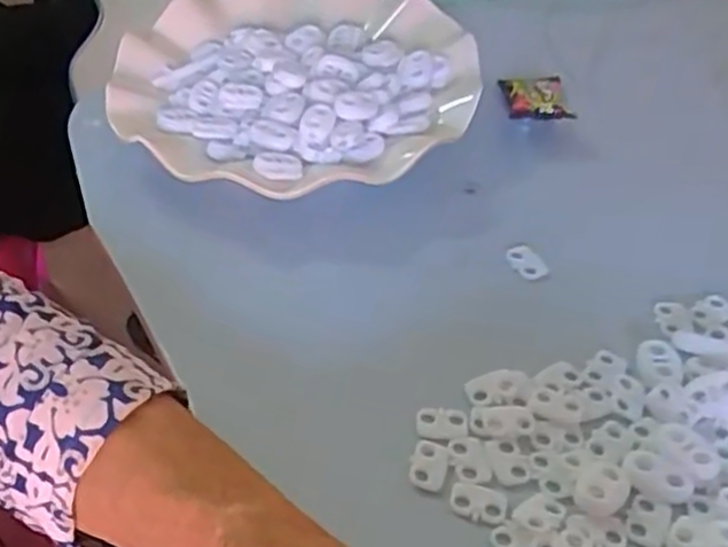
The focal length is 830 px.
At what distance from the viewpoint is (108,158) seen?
0.41 m

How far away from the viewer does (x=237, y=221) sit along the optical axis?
36.8 cm

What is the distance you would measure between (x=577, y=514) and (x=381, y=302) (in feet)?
0.39

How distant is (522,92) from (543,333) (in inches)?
5.90

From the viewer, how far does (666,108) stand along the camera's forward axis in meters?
0.45

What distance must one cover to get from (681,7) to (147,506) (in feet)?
1.46

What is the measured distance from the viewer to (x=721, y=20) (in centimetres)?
50.9

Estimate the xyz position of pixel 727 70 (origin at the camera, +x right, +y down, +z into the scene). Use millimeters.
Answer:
(187, -105, 474)

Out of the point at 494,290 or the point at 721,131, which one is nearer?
the point at 494,290

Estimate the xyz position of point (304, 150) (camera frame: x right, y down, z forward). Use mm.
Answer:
(-29, -57, 386)

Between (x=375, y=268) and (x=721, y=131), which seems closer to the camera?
(x=375, y=268)

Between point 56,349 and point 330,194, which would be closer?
point 56,349

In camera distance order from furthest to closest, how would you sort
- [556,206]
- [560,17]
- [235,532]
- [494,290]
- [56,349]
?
[560,17] → [556,206] → [494,290] → [56,349] → [235,532]

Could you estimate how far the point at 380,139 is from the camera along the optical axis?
39.5cm

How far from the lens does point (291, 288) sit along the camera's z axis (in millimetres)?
364

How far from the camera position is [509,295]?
1.172ft

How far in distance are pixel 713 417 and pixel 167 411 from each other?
189 mm

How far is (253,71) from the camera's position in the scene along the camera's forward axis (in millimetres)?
432

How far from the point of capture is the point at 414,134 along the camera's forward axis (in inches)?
15.77

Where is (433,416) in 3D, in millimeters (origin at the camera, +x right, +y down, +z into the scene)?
(24, 53, 307)

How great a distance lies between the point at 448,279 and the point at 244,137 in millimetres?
120

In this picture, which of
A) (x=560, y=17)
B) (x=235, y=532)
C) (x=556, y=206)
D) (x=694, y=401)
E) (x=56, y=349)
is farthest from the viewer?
(x=560, y=17)

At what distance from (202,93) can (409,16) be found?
0.416ft
